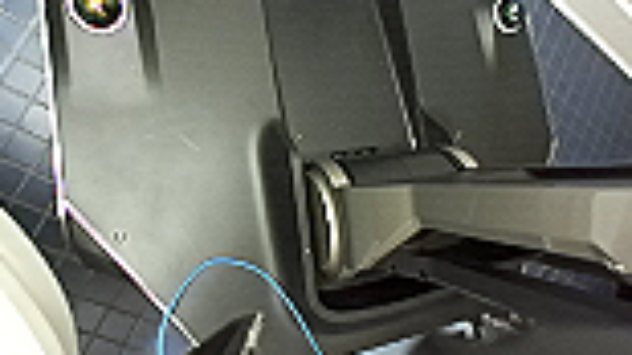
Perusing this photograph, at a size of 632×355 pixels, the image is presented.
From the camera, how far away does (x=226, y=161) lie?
0.39 meters

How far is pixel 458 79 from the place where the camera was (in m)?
0.52

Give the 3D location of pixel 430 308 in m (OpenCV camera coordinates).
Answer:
(0.143, 0.164, 0.455)

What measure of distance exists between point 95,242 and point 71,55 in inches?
7.37

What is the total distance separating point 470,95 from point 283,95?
27.0 centimetres

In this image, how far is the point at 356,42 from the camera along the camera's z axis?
512 millimetres

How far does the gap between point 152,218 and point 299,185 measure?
15.0 centimetres

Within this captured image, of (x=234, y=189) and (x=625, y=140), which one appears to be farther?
(x=625, y=140)

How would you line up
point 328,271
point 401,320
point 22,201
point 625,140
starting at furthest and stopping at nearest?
point 625,140 → point 22,201 → point 401,320 → point 328,271

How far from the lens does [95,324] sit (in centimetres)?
60.2

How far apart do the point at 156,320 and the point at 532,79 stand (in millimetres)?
738

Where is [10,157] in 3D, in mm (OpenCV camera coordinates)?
(-488, -33, 570)

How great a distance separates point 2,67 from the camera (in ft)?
1.88

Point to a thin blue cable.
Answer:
(226, 263)

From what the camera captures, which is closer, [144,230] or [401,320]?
[144,230]

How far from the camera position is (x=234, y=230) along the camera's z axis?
38.4cm

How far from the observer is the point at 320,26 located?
19.82 inches

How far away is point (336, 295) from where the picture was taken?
1.371 feet
